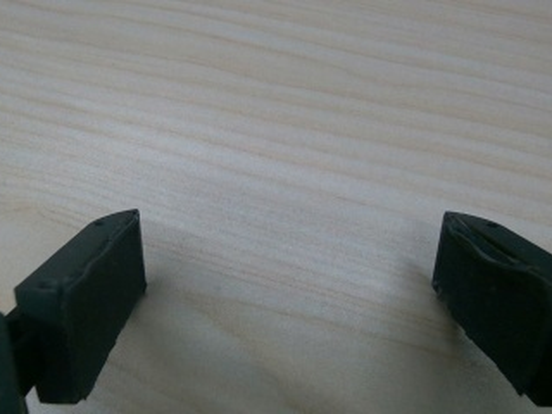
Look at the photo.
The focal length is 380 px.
measured depth of the point at <238, 388> (centimeters) = 9.0
the point at <451, 50> camera range (centimeters) = 15.3
3D dist the point at <359, 152> to the point at <62, 273> (centimeters) = 9.6
sensor-to-point at <359, 152> distance (centimeters) = 12.6
estimated depth of the point at <62, 273> (centimeters) = 5.9
further back: the point at <328, 383> or the point at <218, 135> = point at <218, 135>
camera-to-point at <112, 295> distance (centimeters) = 7.1
